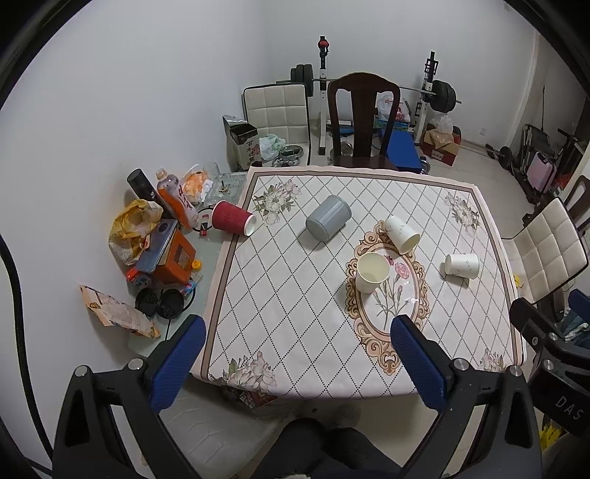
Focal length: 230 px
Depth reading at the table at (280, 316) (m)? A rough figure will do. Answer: 0.51 m
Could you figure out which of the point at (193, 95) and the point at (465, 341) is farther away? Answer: The point at (193, 95)
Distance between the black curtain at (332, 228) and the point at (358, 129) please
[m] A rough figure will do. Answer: Not in this picture
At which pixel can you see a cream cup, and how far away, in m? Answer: (371, 272), 0.48 m
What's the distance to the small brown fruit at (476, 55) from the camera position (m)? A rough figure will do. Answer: Not in view
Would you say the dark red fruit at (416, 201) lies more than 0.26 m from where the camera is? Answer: No dark red fruit visible
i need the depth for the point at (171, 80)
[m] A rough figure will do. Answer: 0.56 m
